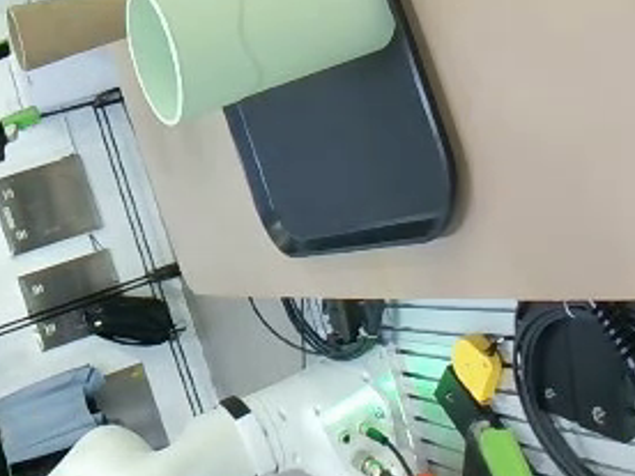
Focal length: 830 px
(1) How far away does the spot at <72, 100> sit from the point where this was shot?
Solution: Approx. 407.8 cm.
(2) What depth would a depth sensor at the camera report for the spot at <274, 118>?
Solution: Approx. 74.7 cm.
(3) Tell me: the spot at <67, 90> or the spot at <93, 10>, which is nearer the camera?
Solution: The spot at <93, 10>.
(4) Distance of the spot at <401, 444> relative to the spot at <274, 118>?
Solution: Approx. 47.6 cm.
